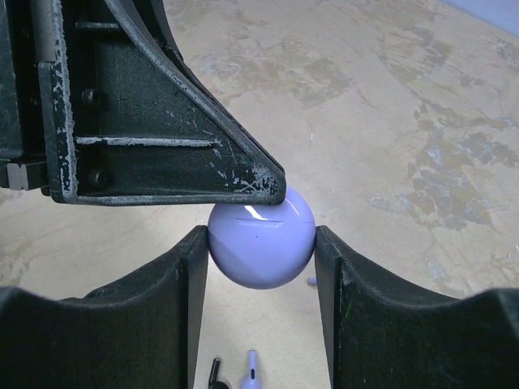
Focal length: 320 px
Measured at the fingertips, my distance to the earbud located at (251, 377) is 167 mm.
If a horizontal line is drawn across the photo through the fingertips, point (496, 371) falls below it.
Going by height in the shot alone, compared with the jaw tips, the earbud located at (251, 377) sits lower.
